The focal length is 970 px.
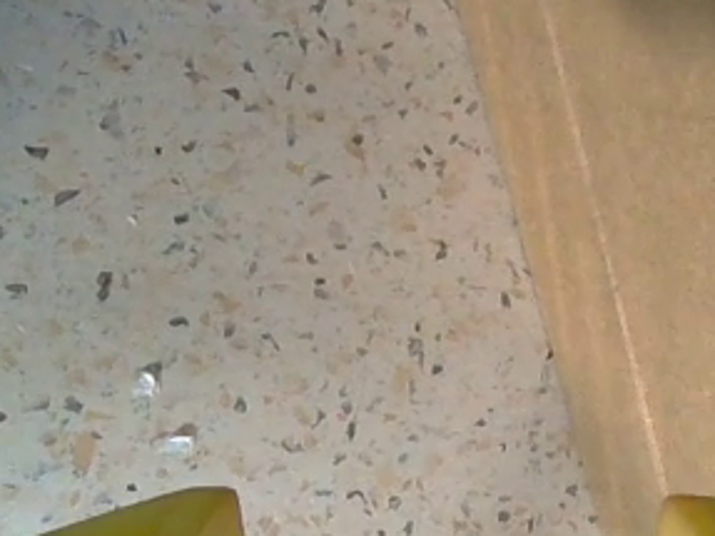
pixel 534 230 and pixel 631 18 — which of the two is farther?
pixel 534 230

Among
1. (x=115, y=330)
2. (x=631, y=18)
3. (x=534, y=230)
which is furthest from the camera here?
(x=534, y=230)

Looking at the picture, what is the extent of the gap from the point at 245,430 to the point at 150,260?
3.2cm

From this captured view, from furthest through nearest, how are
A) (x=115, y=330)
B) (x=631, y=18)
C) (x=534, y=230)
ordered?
1. (x=534, y=230)
2. (x=115, y=330)
3. (x=631, y=18)

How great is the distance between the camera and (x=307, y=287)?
0.536ft

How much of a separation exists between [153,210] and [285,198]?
0.85 inches

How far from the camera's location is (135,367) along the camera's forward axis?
152 millimetres

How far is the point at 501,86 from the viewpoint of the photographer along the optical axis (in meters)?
0.167

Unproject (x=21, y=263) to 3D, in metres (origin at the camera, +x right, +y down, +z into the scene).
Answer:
(-0.048, -0.001, 0.143)

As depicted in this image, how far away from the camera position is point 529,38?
15.4cm

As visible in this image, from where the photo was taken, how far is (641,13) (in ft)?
0.402

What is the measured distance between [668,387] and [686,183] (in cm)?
3.5

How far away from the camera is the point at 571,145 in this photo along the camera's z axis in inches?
5.96

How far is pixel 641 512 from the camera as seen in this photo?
17.1 cm

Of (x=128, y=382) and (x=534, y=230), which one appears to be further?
(x=534, y=230)

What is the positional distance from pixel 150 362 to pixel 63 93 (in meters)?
0.042

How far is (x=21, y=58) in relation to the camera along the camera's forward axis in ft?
0.461

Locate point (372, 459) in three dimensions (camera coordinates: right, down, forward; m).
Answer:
(0.003, 0.033, 0.171)

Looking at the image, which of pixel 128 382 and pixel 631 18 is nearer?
pixel 631 18

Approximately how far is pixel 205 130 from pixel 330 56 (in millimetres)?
25

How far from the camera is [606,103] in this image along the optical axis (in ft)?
0.451

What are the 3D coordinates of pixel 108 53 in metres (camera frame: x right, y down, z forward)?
(-0.037, -0.032, 0.146)

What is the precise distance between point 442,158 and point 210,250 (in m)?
0.045
